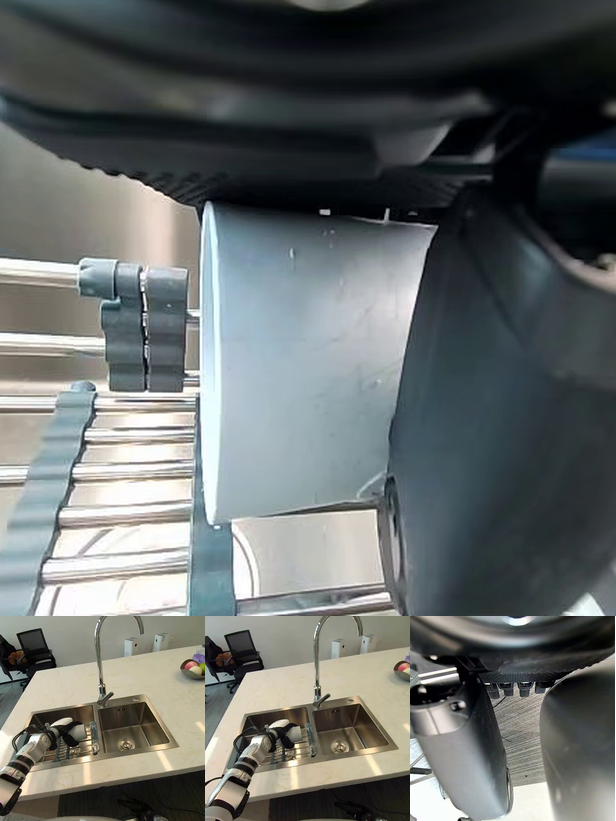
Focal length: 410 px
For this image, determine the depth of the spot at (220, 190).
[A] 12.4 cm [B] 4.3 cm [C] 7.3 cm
C
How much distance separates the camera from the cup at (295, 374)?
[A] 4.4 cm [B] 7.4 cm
B
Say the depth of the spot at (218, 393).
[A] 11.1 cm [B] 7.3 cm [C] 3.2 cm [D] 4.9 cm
B
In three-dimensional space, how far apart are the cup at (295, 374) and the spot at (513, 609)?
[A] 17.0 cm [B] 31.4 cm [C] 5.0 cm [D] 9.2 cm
C
